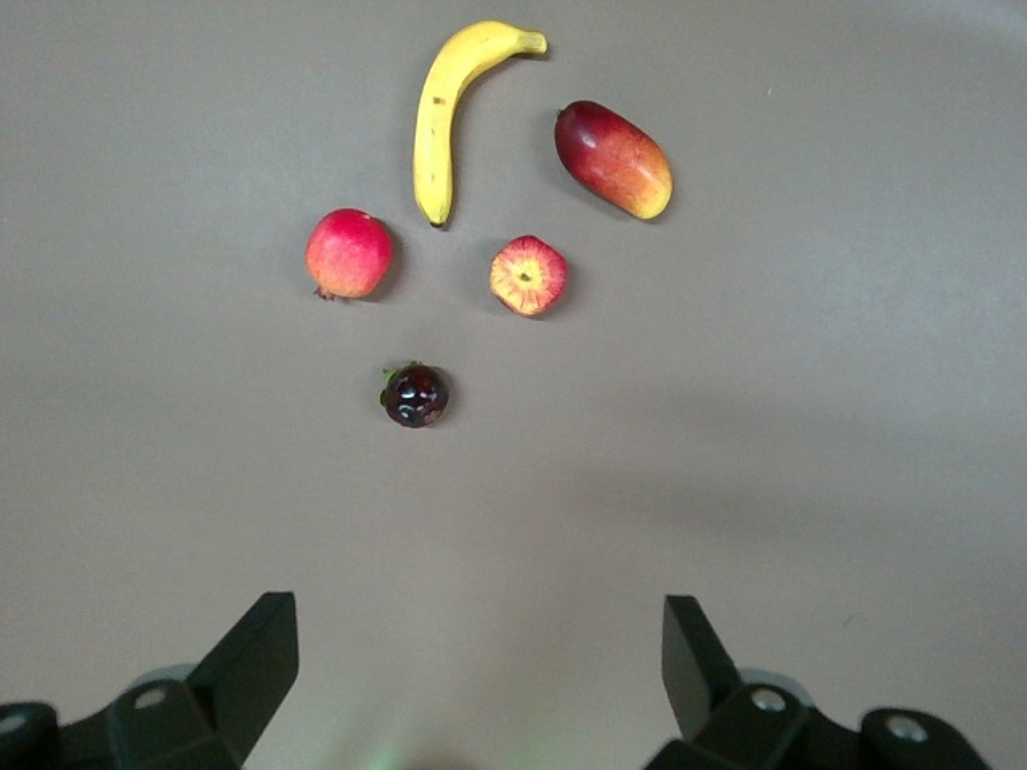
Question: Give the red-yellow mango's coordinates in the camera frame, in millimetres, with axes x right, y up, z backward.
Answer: (81, 197, -526)

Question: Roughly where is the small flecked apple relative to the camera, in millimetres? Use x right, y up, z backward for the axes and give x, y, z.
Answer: (9, 102, -537)

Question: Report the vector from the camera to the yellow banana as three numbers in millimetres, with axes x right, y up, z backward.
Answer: (-68, 237, -546)

